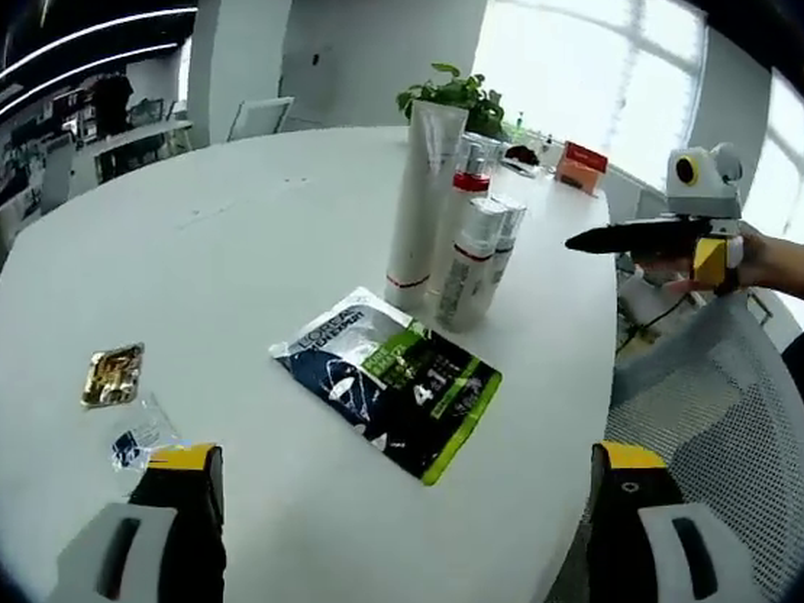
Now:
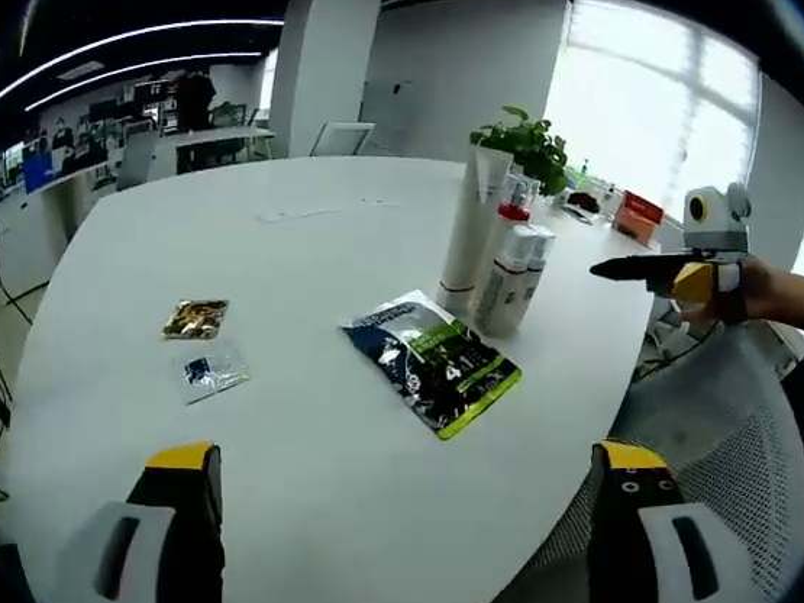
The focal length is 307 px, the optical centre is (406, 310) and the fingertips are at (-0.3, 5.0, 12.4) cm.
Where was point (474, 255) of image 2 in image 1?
[426, 238]
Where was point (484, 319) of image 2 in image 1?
[447, 315]
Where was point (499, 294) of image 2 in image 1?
[464, 286]
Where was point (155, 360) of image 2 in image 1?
[80, 440]
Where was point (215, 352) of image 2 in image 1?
[140, 420]
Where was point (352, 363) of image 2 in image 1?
[298, 403]
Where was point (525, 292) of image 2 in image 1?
[492, 276]
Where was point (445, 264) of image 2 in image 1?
[392, 253]
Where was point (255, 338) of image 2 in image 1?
[180, 390]
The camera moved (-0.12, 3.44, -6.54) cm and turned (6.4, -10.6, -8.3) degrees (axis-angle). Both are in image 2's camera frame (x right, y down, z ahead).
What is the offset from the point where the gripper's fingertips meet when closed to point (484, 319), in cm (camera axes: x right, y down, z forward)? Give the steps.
Same point in image 1: (447, 315)
Lens distortion: small
Corrected for the turn = (447, 315) rotated by (-6.4, 10.6, 8.3) degrees = (504, 361)
Parallax in y = 361 - 319 = 42 px
Pixels from centre = 361 - 310 = 51 px
Depth = (focal length * move down - pixels from centre * move ahead) / parallax = (307 * 3.44 - 51 * (-6.54)) / 42 = (1056.08 - (-333.54)) / 42 = 1389.62 / 42 = 33.1 cm
Right of the camera ≈ 8.6 cm
Down from the camera ≈ 1.0 cm
From the fingertips = (right, down, depth) - fingertips = (8.6, 1.0, 33.1) - (-0.3, 5.0, 12.4) = (8.9, -4.0, 20.7) cm
Between the fingers? no
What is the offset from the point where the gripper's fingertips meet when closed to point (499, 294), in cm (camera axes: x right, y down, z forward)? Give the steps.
Same point in image 1: (464, 286)
Lens distortion: small
Corrected for the turn = (464, 286) rotated by (-6.4, 10.6, 8.3) degrees = (526, 333)
Parallax in y = 333 - 294 = 39 px
Pixels from centre = 333 - 310 = 23 px
Depth = (focal length * move down - pixels from centre * move ahead) / parallax = (307 * 3.44 - 23 * (-6.54)) / 39 = (1056.08 - (-150.42)) / 39 = 1206.5 / 39 = 30.9 cm
Right of the camera ≈ 9.6 cm
Down from the camera ≈ -1.7 cm
From the fingertips = (right, down, depth) - fingertips = (9.6, -1.7, 30.9) - (-0.3, 5.0, 12.4) = (9.9, -6.7, 18.5) cm
Between the fingers? no
